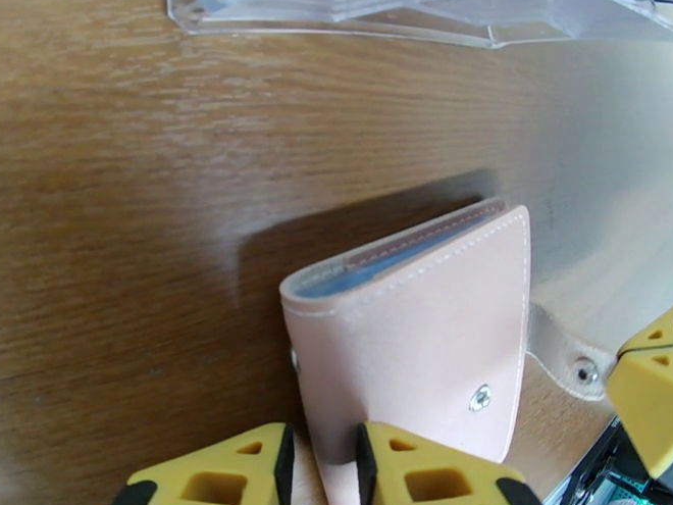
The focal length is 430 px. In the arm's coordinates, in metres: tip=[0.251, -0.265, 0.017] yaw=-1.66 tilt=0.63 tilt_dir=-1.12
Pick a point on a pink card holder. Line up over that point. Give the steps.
Pink card holder: at (406, 326)
Spot straight below the gripper: (341, 431)
Error right in the image: about 0.011 m
Error up in the image: about 0.026 m
Image right, in the arm's axes = (cos(yaw), sin(yaw)) = (cos(-1.66), sin(-1.66)) = (-0.089, -0.996)
Image up, in the arm's axes = (-sin(yaw), cos(yaw)) = (0.996, -0.089)
Move = error right * image right + error up * image up = 0.011 * (-0.089, -0.996) + 0.026 * (0.996, -0.089) = (0.025, -0.013) m
Target = tip + move = (0.251, -0.265) + (0.025, -0.013) = (0.276, -0.278) m
Distance to move = sqrt(0.025^2 + (-0.013)^2) = 0.028 m
Already lined up (within 0.02 m)? 0.028 >= 0.02, so no
